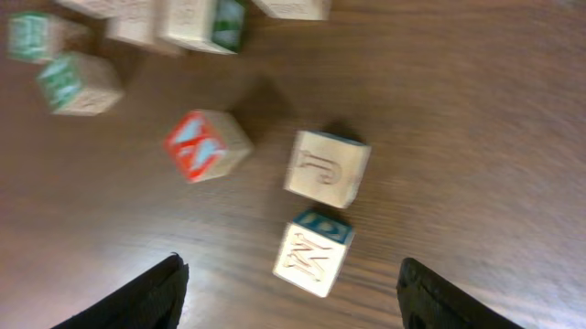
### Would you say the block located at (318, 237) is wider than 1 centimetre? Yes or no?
yes

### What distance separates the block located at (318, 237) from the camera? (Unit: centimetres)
approximately 14.8 centimetres

